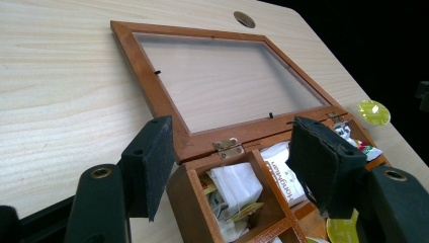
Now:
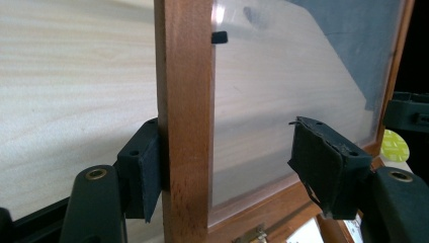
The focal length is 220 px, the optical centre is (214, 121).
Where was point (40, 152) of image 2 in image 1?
[96, 105]
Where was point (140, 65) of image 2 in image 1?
[153, 55]
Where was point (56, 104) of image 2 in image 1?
[101, 79]
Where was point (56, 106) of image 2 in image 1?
[102, 80]
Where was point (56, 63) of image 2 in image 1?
[99, 54]
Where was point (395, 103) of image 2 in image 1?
moved
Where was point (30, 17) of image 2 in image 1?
[81, 28]
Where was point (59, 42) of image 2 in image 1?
[99, 42]
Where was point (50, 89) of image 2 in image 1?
[97, 70]
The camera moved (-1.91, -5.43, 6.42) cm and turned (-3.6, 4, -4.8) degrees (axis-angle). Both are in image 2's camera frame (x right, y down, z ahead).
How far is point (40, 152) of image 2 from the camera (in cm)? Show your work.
In image 1: (96, 105)
Lens distortion: small
Without the rotation = (96, 105) rotated by (3.6, -4, 4.8) degrees = (77, 79)
Shift in y = 79 − 152 = -73 px
Pixels from centre = 79 − 121 = -42 px
Depth = (focal length × move down − pixels from centre × move ahead) ÷ shift = (220 × (-5.43) − (-42) × 6.42) ÷ (-73) = (-1194.6 − (-269.64)) ÷ (-73) = -924.96 ÷ (-73) = 12.7 cm
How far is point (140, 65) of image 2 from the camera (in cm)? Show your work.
In image 1: (153, 55)
Lens distortion: small
Without the rotation = (153, 55) rotated by (3.6, -4, 4.8) degrees = (141, 32)
Shift in y = 32 − 65 = -33 px
Pixels from centre = 32 − 121 = -89 px
Depth = (focal length × move down − pixels from centre × move ahead) ÷ shift = (220 × (-5.43) − (-89) × 6.42) ÷ (-33) = (-1194.6 − (-571.38)) ÷ (-33) = -623.22 ÷ (-33) = 18.9 cm
